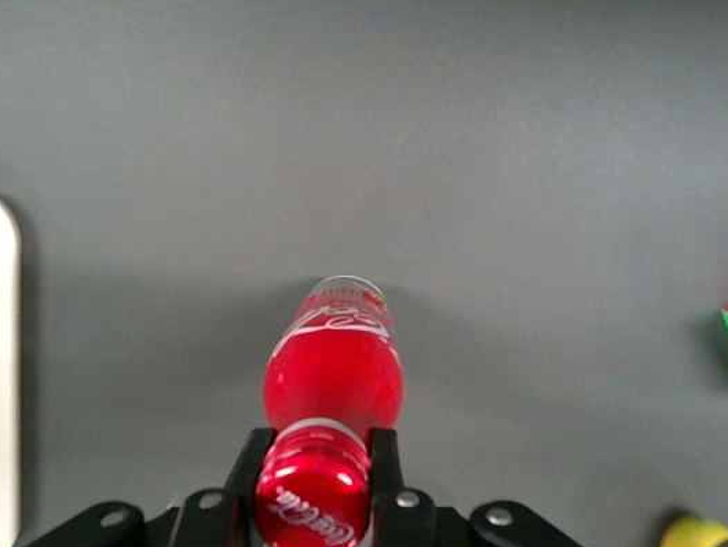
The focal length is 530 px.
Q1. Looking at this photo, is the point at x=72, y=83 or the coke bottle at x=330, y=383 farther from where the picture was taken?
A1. The point at x=72, y=83

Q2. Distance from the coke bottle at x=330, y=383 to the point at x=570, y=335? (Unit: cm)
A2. About 21.7cm

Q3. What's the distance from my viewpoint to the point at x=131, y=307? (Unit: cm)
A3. About 32.6cm

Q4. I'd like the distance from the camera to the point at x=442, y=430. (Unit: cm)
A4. About 34.0cm

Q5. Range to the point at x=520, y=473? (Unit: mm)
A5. About 345mm

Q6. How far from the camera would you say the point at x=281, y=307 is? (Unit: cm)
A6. About 32.7cm

